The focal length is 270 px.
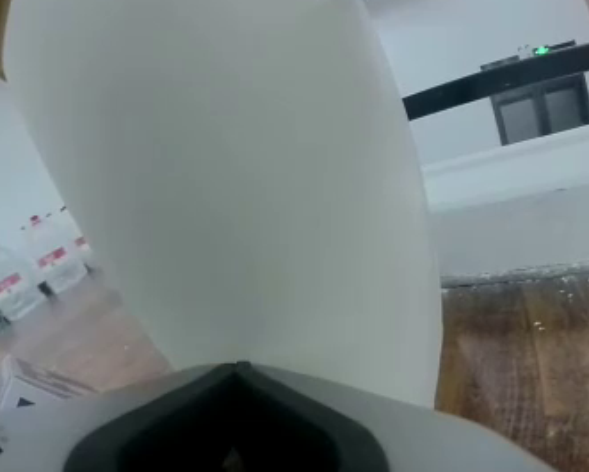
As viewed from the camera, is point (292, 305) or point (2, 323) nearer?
point (292, 305)

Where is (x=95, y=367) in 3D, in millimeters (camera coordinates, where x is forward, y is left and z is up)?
(459, 425, -301)

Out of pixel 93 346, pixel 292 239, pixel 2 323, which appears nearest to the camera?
pixel 292 239

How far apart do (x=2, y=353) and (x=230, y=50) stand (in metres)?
1.48

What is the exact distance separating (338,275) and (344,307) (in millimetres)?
15

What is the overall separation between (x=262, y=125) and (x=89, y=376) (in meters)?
0.63

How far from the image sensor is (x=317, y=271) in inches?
4.21

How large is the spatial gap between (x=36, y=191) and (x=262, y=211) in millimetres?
2298

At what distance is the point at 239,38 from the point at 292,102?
3.0 cm

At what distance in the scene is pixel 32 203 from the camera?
138.0 centimetres

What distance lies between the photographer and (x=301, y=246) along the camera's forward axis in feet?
0.34

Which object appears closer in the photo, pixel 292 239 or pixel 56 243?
pixel 292 239

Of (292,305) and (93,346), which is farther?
(93,346)

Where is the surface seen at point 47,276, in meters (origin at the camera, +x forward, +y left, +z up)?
(1.371, 1.683, -0.305)

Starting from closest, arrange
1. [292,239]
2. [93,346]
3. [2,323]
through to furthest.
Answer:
[292,239], [93,346], [2,323]

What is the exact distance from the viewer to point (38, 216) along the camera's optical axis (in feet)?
4.60

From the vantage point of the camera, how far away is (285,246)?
101 mm

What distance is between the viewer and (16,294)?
1161mm

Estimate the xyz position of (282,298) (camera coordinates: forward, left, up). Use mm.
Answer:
(104, 4, -24)

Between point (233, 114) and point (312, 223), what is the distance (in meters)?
0.05

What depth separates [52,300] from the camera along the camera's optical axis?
1255 mm

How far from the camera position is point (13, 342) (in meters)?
0.77

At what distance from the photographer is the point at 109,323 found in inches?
26.07
